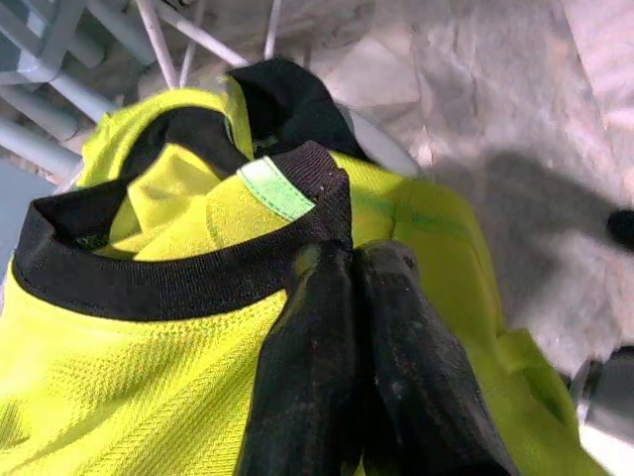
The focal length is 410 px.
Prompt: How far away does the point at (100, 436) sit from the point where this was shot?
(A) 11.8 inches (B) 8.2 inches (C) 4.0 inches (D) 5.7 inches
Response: (C) 4.0 inches

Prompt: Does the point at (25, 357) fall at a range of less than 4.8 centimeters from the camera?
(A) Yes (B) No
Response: (B) No

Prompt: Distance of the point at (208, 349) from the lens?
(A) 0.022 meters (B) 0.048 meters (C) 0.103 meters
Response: (C) 0.103 meters

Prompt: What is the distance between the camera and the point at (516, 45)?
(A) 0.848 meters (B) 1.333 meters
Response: (A) 0.848 meters

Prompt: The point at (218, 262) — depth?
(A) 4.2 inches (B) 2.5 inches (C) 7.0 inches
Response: (A) 4.2 inches

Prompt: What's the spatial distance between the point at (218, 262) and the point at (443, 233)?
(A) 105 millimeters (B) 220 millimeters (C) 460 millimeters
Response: (A) 105 millimeters

